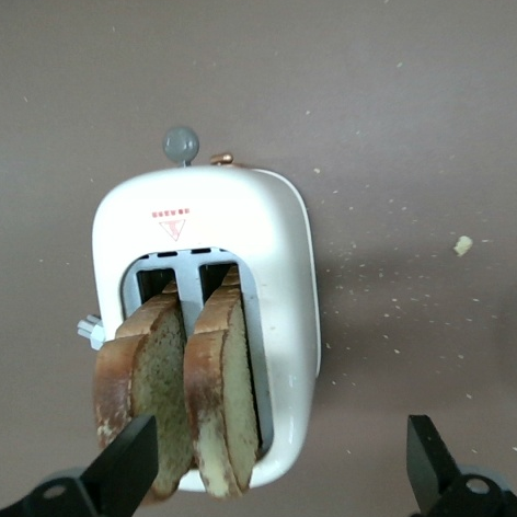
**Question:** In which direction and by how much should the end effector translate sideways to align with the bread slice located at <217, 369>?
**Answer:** Probably 1.4 in to the left.

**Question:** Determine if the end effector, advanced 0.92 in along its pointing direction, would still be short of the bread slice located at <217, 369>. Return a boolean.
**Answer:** true

